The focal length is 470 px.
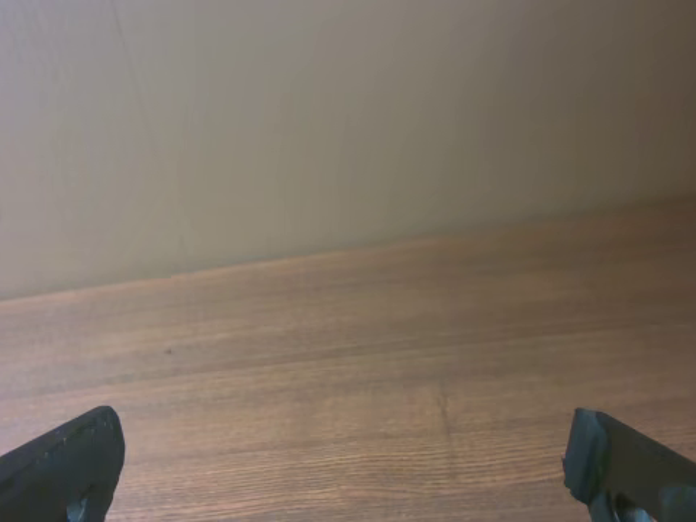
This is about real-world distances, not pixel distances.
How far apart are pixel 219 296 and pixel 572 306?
385 millimetres

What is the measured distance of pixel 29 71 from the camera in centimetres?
54.3

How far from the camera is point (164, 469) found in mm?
335

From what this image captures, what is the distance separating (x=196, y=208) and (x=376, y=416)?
392 millimetres

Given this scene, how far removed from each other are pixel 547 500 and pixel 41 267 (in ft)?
2.21

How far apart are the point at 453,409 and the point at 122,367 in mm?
319

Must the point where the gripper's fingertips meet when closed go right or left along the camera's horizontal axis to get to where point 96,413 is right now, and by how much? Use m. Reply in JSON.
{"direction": "left", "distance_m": 0.047}

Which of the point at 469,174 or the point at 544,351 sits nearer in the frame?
the point at 544,351

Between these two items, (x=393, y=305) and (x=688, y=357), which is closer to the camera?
(x=688, y=357)

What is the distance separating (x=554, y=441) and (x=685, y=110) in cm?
48.9

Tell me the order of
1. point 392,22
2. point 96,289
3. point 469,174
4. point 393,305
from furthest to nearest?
point 96,289, point 469,174, point 392,22, point 393,305

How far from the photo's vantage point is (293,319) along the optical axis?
491 mm

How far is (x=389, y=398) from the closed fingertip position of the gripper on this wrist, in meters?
0.28

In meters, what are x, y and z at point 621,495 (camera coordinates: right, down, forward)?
(0.047, 0.040, 0.079)

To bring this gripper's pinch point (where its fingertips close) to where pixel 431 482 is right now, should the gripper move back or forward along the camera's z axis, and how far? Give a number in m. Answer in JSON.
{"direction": "forward", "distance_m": 0.198}

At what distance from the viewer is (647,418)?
1.012 feet

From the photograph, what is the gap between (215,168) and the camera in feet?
1.95

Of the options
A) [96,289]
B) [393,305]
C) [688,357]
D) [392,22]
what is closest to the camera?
[688,357]

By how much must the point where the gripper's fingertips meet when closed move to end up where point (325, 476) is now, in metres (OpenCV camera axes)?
(-0.015, 0.107, 0.214)

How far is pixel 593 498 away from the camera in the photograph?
0.09 m

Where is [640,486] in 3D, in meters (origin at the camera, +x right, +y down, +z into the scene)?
(0.046, 0.036, 0.073)

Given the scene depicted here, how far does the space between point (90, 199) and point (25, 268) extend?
0.15 meters

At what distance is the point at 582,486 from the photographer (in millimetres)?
90

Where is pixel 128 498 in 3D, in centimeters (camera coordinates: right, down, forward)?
(-14.9, 16.1, 31.8)

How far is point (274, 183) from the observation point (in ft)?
1.98

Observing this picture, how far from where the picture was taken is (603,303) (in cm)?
43.0

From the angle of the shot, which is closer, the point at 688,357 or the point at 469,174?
the point at 688,357
